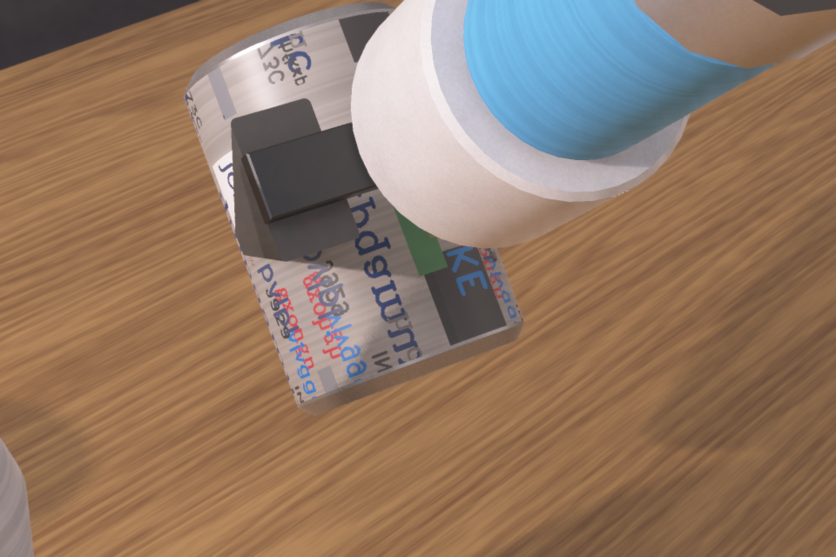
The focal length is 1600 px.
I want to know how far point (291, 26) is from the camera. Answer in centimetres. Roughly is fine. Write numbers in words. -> forty-six centimetres
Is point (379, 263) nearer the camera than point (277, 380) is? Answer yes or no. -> yes
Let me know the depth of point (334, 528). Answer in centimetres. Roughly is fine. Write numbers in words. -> fifty-seven centimetres
